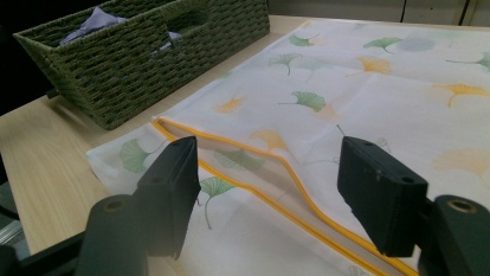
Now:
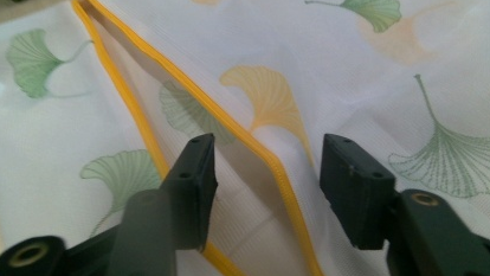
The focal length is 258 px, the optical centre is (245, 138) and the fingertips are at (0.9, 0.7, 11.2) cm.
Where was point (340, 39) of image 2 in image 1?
[298, 119]
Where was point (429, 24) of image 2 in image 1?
[339, 105]
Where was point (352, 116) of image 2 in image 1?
[312, 149]
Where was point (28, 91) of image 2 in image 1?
[133, 170]
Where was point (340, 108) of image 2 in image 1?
[305, 145]
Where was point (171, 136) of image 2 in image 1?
[226, 171]
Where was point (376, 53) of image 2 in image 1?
[318, 121]
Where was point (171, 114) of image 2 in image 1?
[223, 162]
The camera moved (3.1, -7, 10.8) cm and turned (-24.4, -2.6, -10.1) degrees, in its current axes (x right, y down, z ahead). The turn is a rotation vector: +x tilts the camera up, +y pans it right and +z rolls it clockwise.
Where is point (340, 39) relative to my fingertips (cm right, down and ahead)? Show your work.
In image 1: (298, 119)
Lens distortion: small
Corrected for the turn = (298, 119) rotated by (24.4, 2.6, 10.1) degrees = (332, 10)
Parallax in y = 10 - 39 = -29 px
Pixels from centre = 10 - 138 = -128 px
Depth = (focal length * move down - pixels from centre * move ahead) / parallax = (258 * (-7) - (-128) * 10.8) / (-29) = (-1806 - (-1382.4)) / (-29) = -423.6 / (-29) = 14.6 cm
Right of the camera = (x - centre x) * depth / focal length = (340 - 245) * 14.6 / 258 = 5.4 cm
Down from the camera = (y - centre y) * depth / focal length = (39 - 138) * 14.6 / 258 = -5.6 cm
Offset = (right, down, depth) - fingertips = (5.4, -5.6, 14.6) - (0.9, 0.7, 11.2) = (4.5, -6.3, 3.4) cm
Would closing now pinch that exact spot? no
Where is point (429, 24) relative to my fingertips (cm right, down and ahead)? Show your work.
In image 1: (339, 105)
Lens distortion: small
Corrected for the turn = (339, 105) rotated by (24.4, 2.6, 10.1) degrees = (384, 0)
Parallax in x = 384 - 429 = -45 px
Pixels from centre = 384 - 245 = 139 px
Depth = (focal length * move right - pixels from centre * move ahead) / parallax = (258 * 3.1 - 139 * 10.8) / (-45) = (799.8 - 1501.2) / (-45) = -701.4 / (-45) = 15.6 cm
Right of the camera = (x - centre x) * depth / focal length = (429 - 245) * 15.6 / 258 = 11.1 cm
Down from the camera = (y - centre y) * depth / focal length = (24 - 138) * 15.6 / 258 = -6.9 cm
Offset = (right, down, depth) - fingertips = (11.1, -6.9, 15.6) - (0.9, 0.7, 11.2) = (10.2, -7.6, 4.4) cm
Would closing now pinch that exact spot? no
